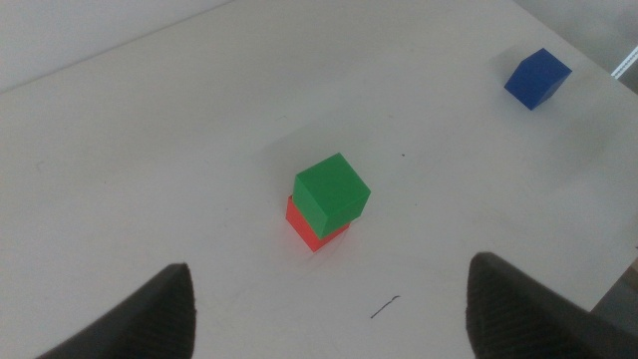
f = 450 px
the surface at x=30, y=190 depth: 509mm
camera depth of the surface at x=372, y=198: 541mm
Euclidean the surface at x=225, y=334–the surface at x=370, y=172: 253mm
